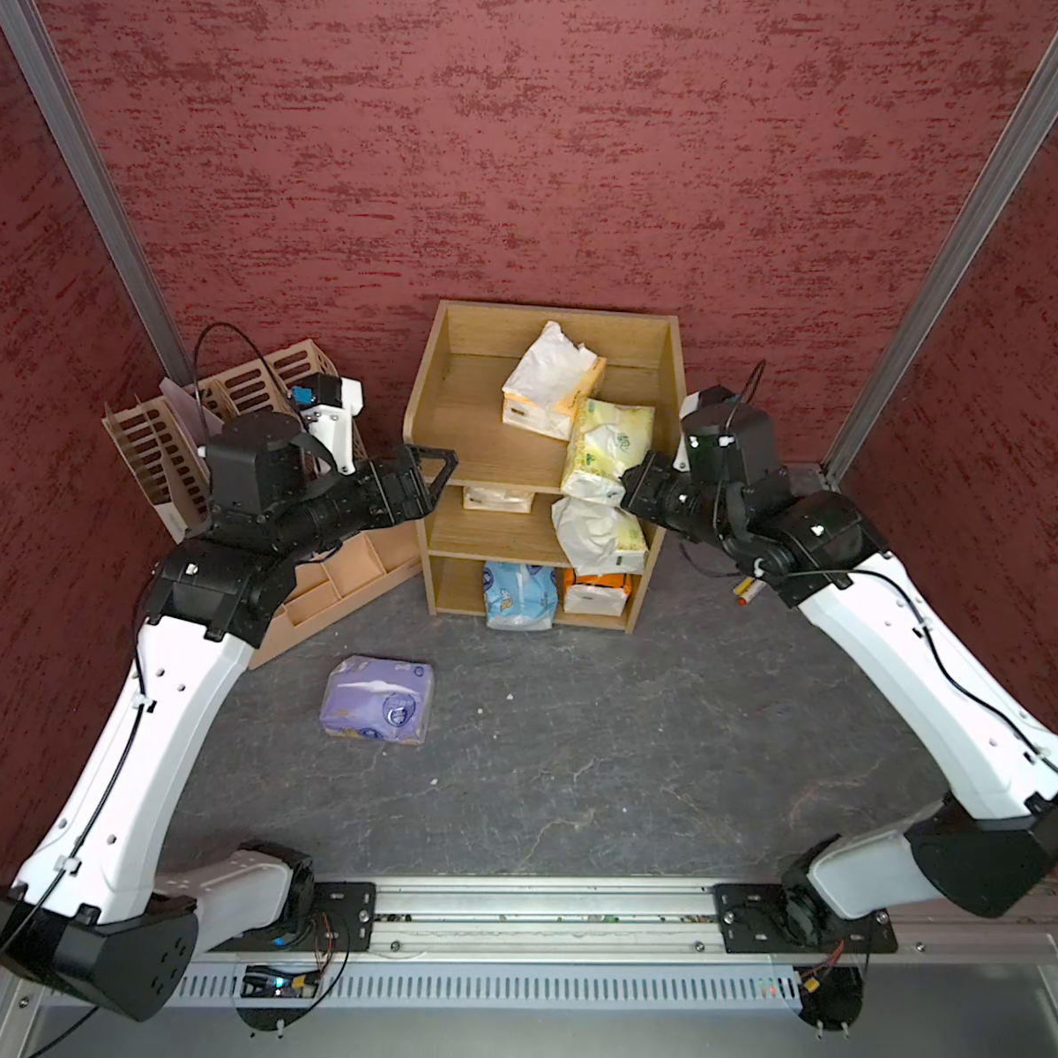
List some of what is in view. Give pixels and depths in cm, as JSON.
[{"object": "small beige tissue box", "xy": [476, 500], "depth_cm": 91.8}, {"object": "purple tissue pack", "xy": [384, 698], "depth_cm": 86.3}, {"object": "blue tissue pack", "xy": [517, 596], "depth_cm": 96.9}, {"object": "wooden slotted desk organizer", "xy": [320, 581], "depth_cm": 98.2}, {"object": "lavender paper folder", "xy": [198, 422], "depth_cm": 95.0}]
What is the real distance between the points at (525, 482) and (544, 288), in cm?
37.8
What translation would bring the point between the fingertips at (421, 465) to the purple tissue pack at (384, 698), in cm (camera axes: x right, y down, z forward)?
-7.5, 29.6, 20.0
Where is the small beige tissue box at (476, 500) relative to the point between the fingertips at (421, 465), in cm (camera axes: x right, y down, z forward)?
4.7, 2.6, 25.6
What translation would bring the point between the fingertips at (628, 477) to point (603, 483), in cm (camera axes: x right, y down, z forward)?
-2.8, 0.7, -0.2
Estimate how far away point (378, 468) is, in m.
0.560
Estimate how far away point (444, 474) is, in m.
0.613
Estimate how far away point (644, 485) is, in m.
0.618
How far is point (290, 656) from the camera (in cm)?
97.4
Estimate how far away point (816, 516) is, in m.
0.480
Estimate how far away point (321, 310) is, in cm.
101.8
